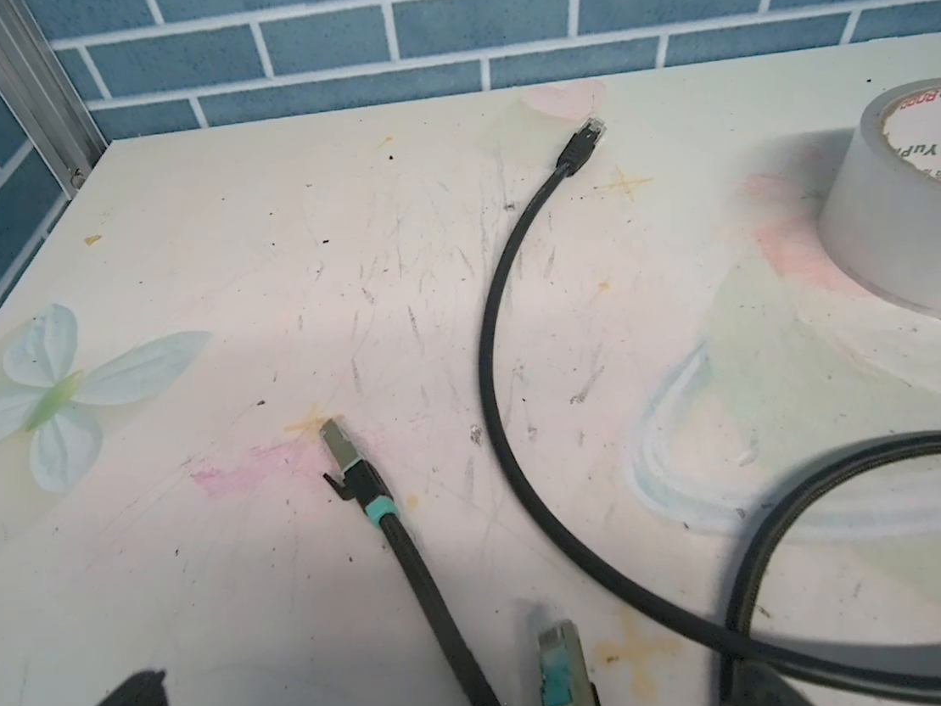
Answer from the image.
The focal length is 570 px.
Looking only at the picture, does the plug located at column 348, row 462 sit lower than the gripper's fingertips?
no
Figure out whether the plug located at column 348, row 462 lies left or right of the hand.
left
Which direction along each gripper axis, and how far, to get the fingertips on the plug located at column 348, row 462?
left 3.5 cm; down 4.2 cm; forward 11.3 cm
